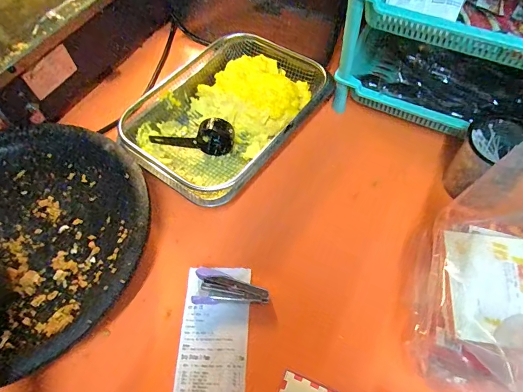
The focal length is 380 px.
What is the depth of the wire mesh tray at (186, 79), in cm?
58.7
